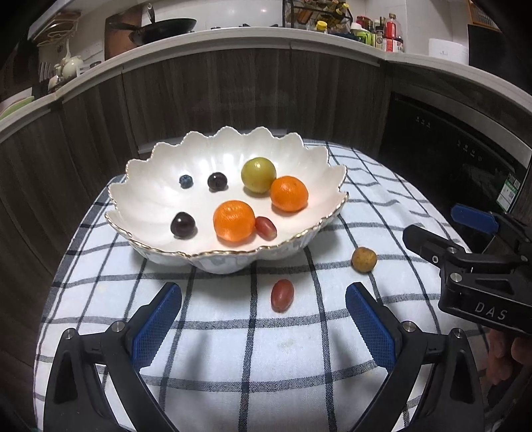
Out of the checked cloth and the white scalloped bowl, which one is the farther away?
Answer: The white scalloped bowl.
Give me the direct distance from the checked cloth @ (233,358) to the green plum @ (258,174).
Answer: ~21.0 centimeters.
i need the depth for the green plum
Answer: ~25.7 centimeters.
How far should the jaws open to grab the red grape tomato?
Answer: ~2.0 centimeters.
